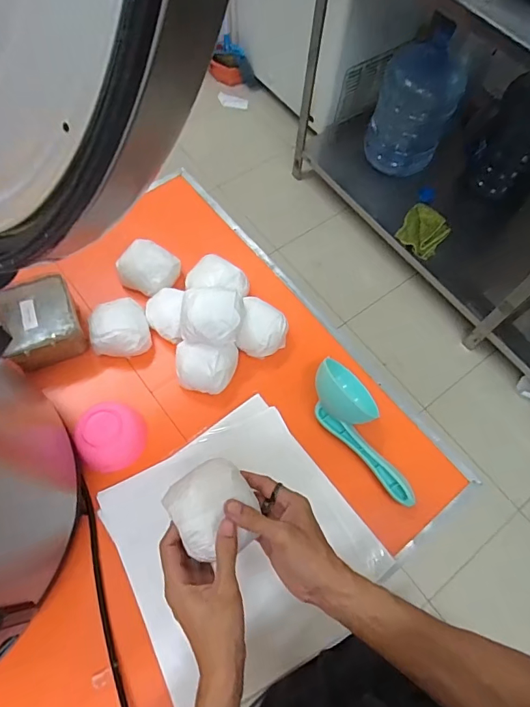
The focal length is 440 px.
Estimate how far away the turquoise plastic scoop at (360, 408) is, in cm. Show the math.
Edge pixels: (326, 358), (412, 506)
Real size ≈ 21.8 cm
Size in pixels = sqrt((412 - 326)^2 + (506 - 358)^2) = 171 px
Depth = focal length * real size / size in pixels = 440 * 21.8 / 171 = 56.1 cm
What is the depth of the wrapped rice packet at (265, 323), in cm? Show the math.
Edge pixels: (257, 297), (257, 358)
Real size ≈ 8.6 cm
Size in pixels = 358 - 297 = 61 px
Depth = focal length * real size / size in pixels = 440 * 8.6 / 61 = 62.0 cm
